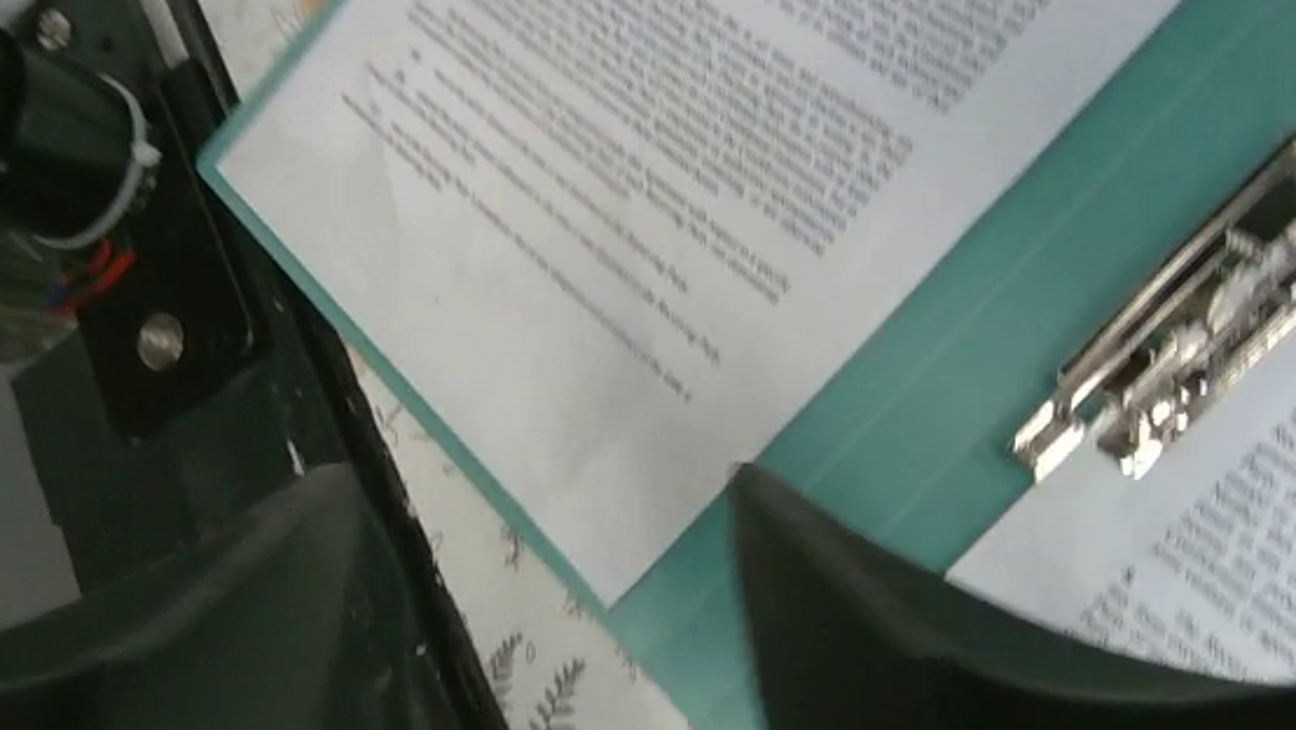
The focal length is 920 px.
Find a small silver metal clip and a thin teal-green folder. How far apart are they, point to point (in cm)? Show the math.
Small silver metal clip: at (1215, 310), depth ≈ 20.6 cm
Thin teal-green folder: at (899, 445), depth ≈ 22.8 cm
Gap across the image ≈ 7.1 cm
Depth gap = 22.8 - 20.6 = 2.2 cm
Distance = √(gap across the image² + depth gap²) = √(7.1² + 2.2²) = 7.4 cm
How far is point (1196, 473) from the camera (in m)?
0.20
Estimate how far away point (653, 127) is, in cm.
26.7
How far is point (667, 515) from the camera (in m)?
0.25
